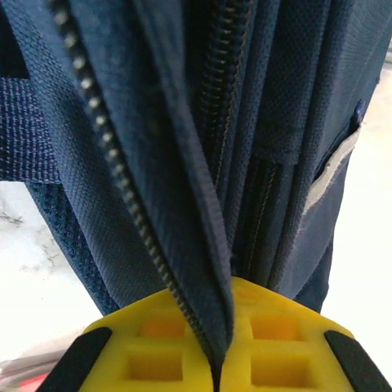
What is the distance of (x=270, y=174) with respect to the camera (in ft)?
0.29

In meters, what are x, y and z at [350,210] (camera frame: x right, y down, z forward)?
(0.273, 0.027, 0.547)

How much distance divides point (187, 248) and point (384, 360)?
0.56 m

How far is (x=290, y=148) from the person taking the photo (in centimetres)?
8.4

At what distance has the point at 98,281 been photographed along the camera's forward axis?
12.6 centimetres

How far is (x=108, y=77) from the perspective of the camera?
4.2 centimetres

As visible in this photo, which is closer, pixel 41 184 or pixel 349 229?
pixel 41 184

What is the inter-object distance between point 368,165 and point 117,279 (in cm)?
56.6

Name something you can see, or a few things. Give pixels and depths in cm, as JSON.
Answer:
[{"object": "zipper track", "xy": [129, 196], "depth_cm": 4.9}]

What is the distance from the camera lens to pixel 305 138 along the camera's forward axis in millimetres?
86

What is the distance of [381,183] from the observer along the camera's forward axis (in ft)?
1.76

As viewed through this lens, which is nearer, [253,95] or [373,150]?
[253,95]

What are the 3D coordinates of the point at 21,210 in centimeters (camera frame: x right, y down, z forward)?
(-6.7, 0.6, 12.7)

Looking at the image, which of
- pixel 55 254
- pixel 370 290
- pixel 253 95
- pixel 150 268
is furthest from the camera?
pixel 370 290

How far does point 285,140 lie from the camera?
0.275 ft

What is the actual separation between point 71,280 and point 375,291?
1.631 feet

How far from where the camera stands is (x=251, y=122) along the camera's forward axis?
0.255ft
